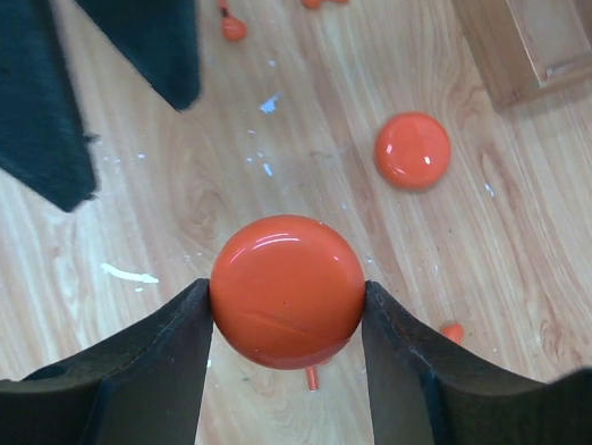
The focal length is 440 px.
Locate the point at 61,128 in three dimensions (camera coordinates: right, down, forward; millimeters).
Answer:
(-53, -21, 101)

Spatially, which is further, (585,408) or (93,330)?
(93,330)

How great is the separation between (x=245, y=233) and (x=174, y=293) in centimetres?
15.5

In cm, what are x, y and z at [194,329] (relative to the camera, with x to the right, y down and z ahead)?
(-2.8, 2.9, 12.0)

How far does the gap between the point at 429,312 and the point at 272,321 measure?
18.7cm

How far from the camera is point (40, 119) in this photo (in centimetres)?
10.0

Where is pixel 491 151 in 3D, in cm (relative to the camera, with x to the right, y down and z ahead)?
(13.6, -4.9, 30.2)

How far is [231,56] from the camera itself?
0.288m

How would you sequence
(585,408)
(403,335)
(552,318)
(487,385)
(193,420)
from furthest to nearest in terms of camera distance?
(552,318) → (193,420) → (403,335) → (487,385) → (585,408)

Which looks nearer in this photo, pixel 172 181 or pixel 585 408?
pixel 585 408

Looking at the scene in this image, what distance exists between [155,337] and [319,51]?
9.71 inches

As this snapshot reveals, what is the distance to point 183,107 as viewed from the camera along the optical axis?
182 mm

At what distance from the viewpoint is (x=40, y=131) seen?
102 mm

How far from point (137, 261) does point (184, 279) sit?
30 millimetres

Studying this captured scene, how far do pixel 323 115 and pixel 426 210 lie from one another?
0.306ft

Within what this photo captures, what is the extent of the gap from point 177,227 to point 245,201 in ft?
0.148

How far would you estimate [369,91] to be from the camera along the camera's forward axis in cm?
29.6

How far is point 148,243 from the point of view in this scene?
0.272 m

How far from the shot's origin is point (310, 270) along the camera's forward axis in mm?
129

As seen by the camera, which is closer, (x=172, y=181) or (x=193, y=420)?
(x=193, y=420)

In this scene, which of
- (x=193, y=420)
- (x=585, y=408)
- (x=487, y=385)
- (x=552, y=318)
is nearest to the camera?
(x=585, y=408)

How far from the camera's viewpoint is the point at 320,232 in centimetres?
13.2

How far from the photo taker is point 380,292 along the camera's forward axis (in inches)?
5.18
